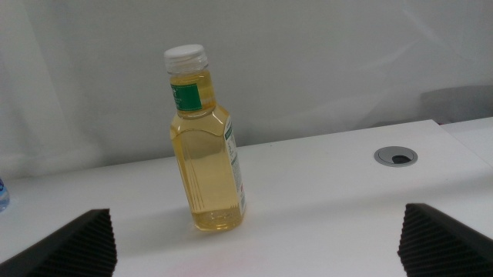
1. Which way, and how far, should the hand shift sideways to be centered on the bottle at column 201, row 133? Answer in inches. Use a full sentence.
With respect to the gripper tips, the lateral displacement of the bottle at column 201, row 133 is 1.9 inches left.
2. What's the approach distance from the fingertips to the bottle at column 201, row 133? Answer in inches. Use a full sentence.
Only counting the approach direction, the bottle at column 201, row 133 is forward of the fingertip plane by 8.4 inches.
